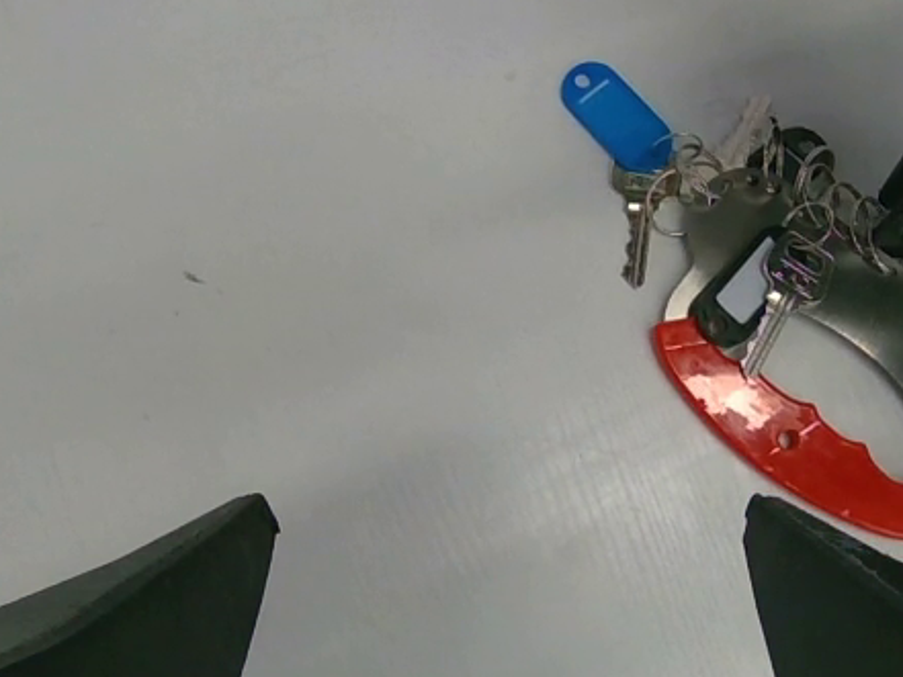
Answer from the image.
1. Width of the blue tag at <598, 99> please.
2 centimeters
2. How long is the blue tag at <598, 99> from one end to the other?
5 centimeters
